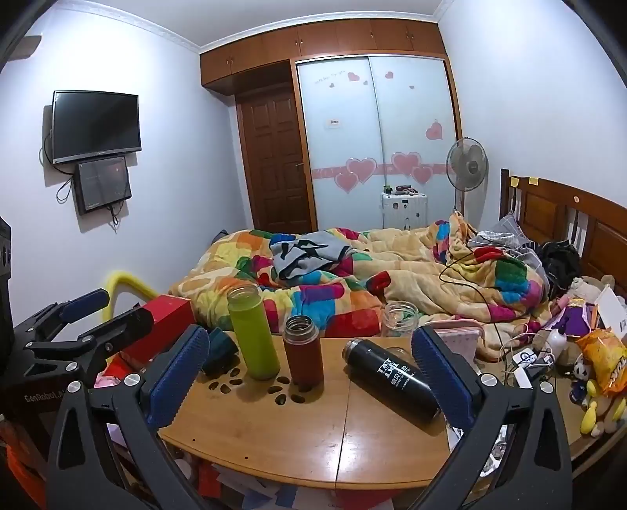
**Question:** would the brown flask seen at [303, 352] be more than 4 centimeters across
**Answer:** Yes.

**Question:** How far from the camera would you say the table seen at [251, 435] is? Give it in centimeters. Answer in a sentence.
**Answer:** The camera is separated from the table seen at [251, 435] by 29.6 centimeters.

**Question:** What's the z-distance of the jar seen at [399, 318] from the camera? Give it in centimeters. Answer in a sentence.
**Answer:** The camera is separated from the jar seen at [399, 318] by 38.1 centimeters.

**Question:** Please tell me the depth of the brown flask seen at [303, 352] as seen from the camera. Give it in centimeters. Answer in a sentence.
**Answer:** The depth of the brown flask seen at [303, 352] is 35.8 centimeters.

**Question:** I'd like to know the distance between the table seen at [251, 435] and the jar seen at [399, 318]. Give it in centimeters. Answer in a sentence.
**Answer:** From the table seen at [251, 435] to the jar seen at [399, 318] it is 30.8 centimeters.

